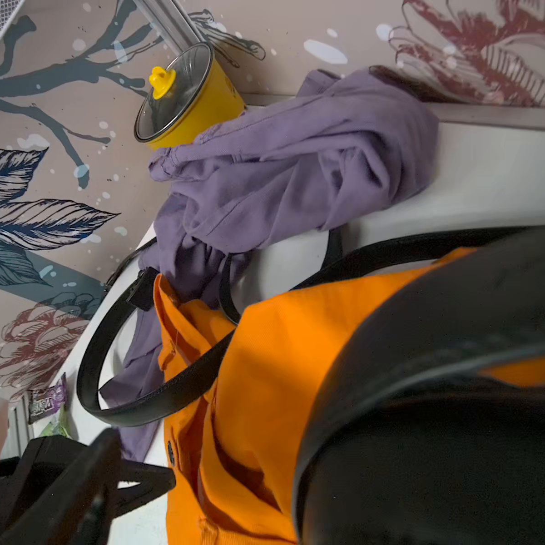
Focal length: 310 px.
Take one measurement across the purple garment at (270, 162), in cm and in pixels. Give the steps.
Physical size ≈ 13.6 cm
Edges: (243, 114), (309, 229)
Size in the image = √((309 − 243)² + (229 − 114)²) = 133 px
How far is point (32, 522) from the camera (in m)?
0.062
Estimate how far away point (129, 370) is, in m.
0.446
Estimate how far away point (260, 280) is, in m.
0.390
